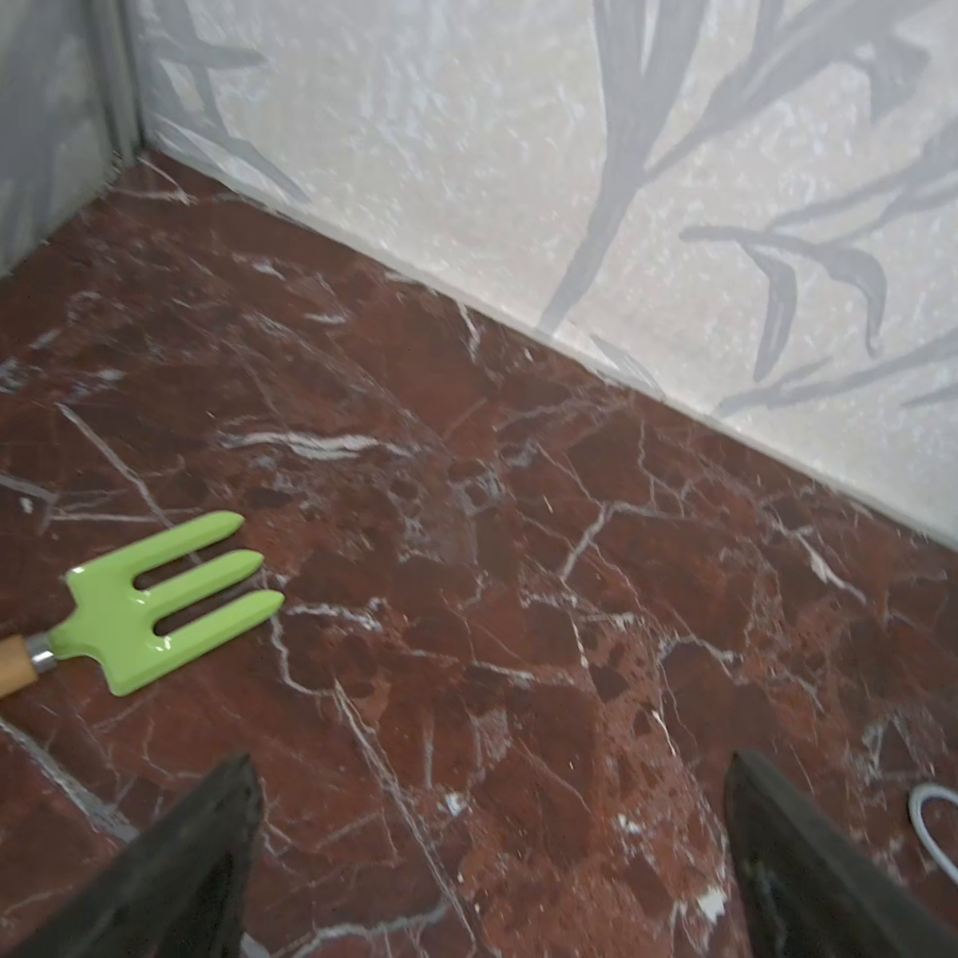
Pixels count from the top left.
1. does the green garden fork at (142, 614) fall within 20 centimeters of gripper tips
Answer yes or no.
No
